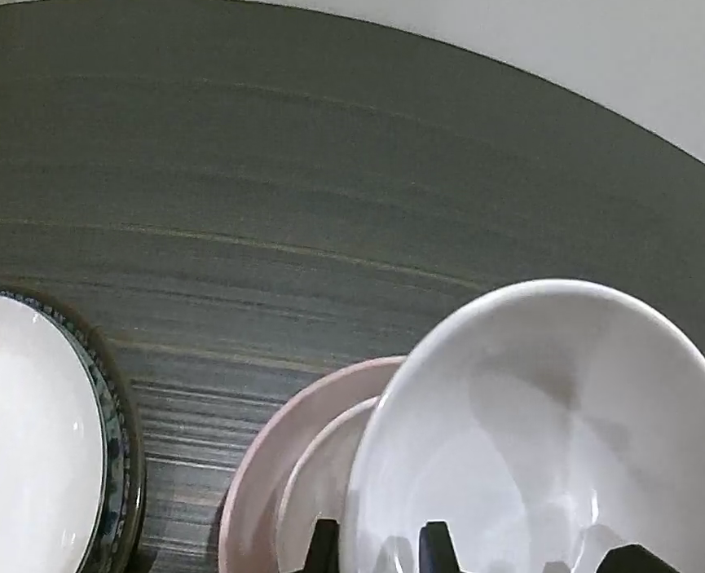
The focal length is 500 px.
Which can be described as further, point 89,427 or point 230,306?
point 230,306

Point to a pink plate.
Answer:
[259, 491]

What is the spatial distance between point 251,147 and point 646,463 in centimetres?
27.1

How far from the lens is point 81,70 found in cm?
31.7

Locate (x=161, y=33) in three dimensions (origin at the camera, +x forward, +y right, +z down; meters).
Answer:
(0.354, -0.151, -0.212)

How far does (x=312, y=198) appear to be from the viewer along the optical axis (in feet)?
0.974

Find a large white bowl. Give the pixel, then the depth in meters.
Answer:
[552, 442], 0.160 meters

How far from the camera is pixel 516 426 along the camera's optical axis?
0.160 m

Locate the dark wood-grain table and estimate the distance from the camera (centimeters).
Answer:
(308,189), 29.9 centimeters

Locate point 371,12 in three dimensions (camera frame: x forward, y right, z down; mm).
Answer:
(440, 14, -267)

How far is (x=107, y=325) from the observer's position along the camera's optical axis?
229 mm

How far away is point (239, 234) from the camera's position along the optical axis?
0.887 ft

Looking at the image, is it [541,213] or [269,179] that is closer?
[269,179]

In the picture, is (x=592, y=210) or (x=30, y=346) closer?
(x=30, y=346)

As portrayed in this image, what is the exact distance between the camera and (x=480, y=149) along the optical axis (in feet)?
1.215

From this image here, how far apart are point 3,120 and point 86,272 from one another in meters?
0.162

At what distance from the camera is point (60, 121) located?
28.8cm

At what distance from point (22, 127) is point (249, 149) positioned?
16.3 centimetres

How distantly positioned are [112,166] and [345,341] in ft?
0.575

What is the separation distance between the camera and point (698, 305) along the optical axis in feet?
1.237
